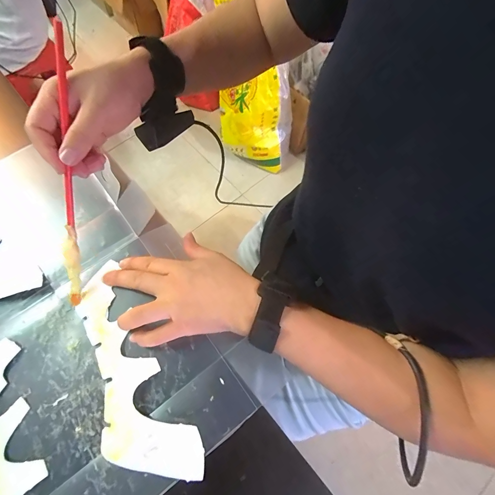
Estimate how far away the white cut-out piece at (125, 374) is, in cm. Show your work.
Edges: (96, 273), (197, 482)
Physical span ≈ 22.3 cm
Span in the image = √((197 − 96)² + (482 − 273)²) = 232 px
Focal length ≈ 280 px
Distance from the camera = focal length × physical span ÷ span in the image = 280 × 22.3 ÷ 232 = 26.9 cm
